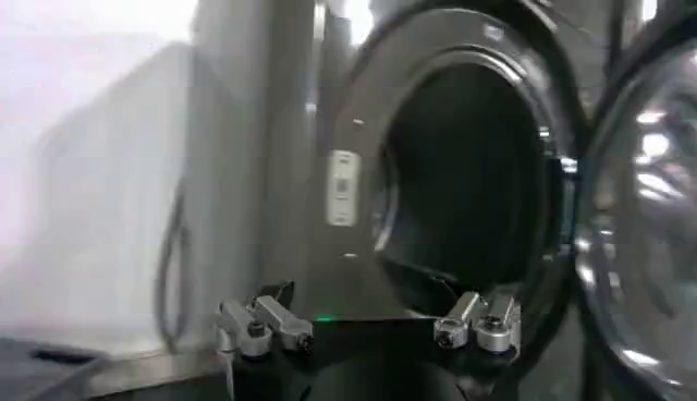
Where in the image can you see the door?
[642,219]

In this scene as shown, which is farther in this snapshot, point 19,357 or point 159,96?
point 159,96

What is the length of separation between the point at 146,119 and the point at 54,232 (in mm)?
319

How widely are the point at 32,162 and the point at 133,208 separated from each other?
20.8 cm

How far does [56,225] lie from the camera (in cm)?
78.2

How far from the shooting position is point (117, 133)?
829 mm

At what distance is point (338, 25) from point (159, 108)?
66.7cm

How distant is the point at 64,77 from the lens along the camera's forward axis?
2.513ft

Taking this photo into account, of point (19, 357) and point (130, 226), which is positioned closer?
point (19, 357)

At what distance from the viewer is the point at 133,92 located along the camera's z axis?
837mm

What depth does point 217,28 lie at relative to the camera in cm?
85.7

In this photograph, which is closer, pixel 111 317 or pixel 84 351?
pixel 84 351

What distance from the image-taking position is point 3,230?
2.420 feet

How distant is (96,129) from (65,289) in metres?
0.366

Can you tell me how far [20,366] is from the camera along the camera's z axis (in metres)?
0.608

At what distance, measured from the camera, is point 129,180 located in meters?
0.850

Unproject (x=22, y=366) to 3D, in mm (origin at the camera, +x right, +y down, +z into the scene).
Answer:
(-554, 273, 608)

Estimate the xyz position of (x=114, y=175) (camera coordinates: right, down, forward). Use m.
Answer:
(-0.548, -0.068, 0.834)
